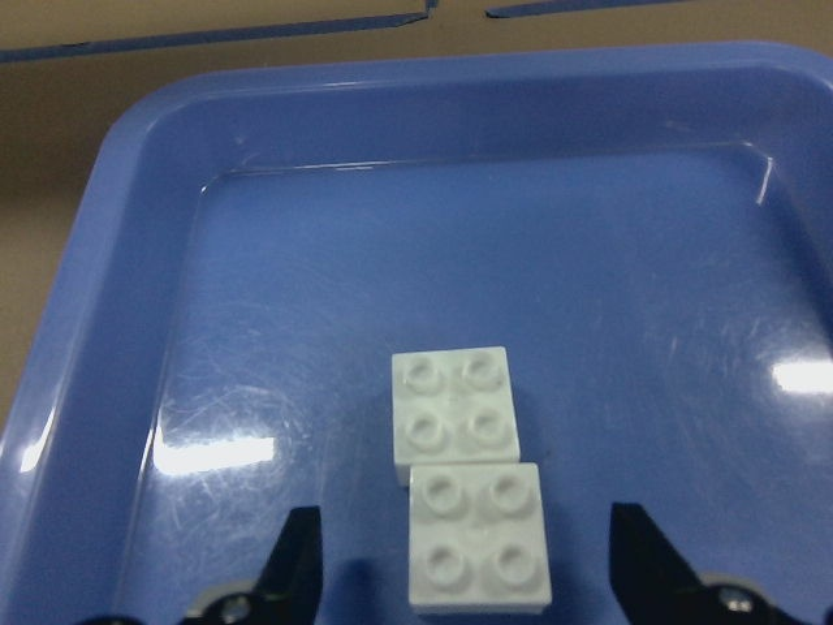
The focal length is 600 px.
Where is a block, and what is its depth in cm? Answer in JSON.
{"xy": [478, 560], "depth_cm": 14.0}
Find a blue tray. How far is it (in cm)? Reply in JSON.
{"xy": [612, 215], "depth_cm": 21.9}
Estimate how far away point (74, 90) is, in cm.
27.6
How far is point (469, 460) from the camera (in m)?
0.153
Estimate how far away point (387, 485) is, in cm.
17.0
